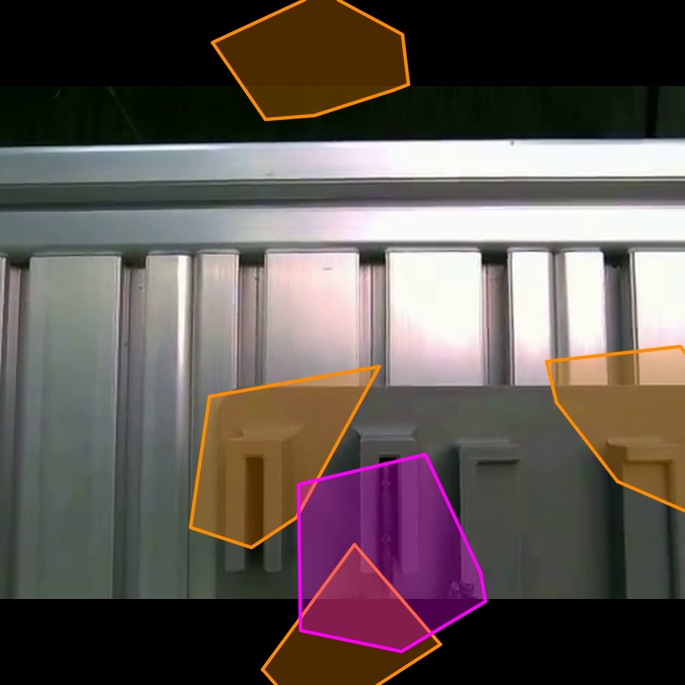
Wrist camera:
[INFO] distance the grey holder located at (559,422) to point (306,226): 10.1 cm.
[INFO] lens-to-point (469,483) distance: 16.3 cm.
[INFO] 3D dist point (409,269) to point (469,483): 7.0 cm.
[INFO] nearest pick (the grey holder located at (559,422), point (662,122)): The grey holder located at (559,422).
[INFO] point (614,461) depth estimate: 17.0 cm.
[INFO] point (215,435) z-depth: 18.1 cm.
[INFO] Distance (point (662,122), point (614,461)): 106.2 cm.
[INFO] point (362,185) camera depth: 18.6 cm.
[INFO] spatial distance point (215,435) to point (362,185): 9.4 cm.
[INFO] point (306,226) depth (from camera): 18.6 cm.
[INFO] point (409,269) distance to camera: 18.5 cm.
